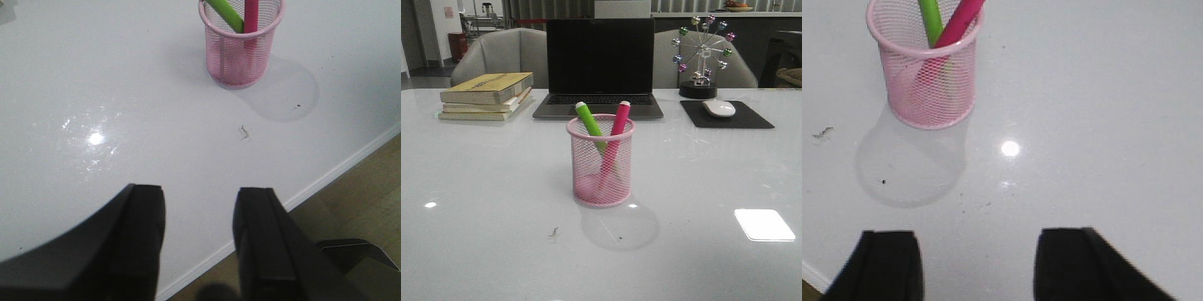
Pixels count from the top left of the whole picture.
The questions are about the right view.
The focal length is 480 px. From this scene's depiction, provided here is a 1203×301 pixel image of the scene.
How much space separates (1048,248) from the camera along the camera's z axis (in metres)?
0.109

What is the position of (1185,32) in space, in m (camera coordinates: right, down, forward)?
(0.187, -0.122, 0.509)

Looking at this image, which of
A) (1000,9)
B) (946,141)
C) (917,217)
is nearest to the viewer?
(917,217)

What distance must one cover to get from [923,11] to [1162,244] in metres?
0.258

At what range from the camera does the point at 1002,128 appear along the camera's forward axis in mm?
426

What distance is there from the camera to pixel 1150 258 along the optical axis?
14.65 inches

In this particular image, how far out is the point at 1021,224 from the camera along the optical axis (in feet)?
1.241

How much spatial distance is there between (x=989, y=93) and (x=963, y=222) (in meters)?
0.132

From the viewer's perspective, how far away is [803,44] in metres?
0.464

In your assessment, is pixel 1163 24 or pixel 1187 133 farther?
pixel 1163 24

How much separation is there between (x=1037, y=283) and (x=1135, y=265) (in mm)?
276

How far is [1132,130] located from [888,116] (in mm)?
218

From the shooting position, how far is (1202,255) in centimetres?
37.7

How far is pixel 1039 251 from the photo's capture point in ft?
0.370

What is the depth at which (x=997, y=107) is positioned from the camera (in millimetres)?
438

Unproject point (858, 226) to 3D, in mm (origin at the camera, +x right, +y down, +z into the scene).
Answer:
(-112, 59, 366)

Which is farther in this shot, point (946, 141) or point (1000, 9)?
point (1000, 9)
